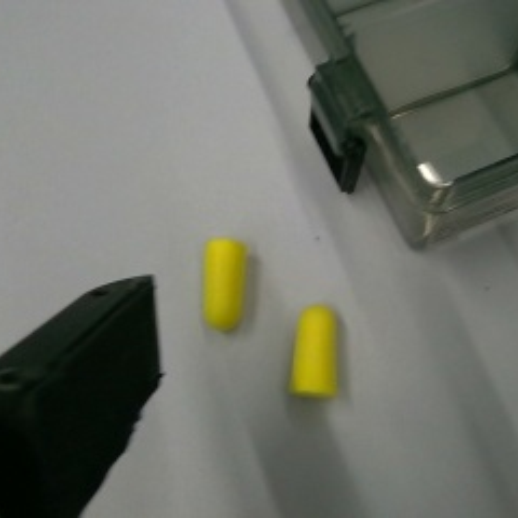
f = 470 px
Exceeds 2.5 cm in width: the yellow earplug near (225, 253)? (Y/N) N.
